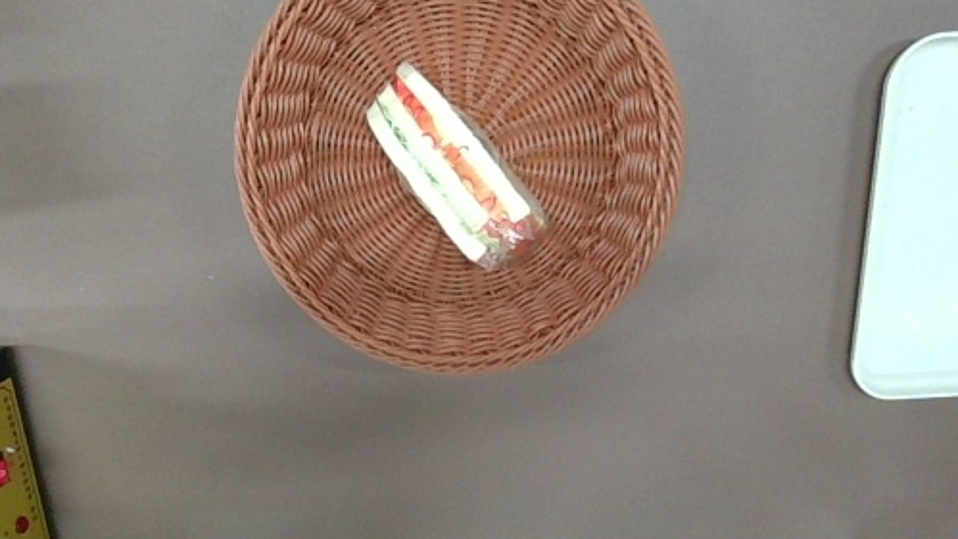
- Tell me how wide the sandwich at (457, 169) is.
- From the image, the width of the sandwich at (457, 169) is estimated at 5.2 centimeters.
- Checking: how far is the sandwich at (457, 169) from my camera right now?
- The camera sees the sandwich at (457, 169) at a depth of 44.7 centimeters.
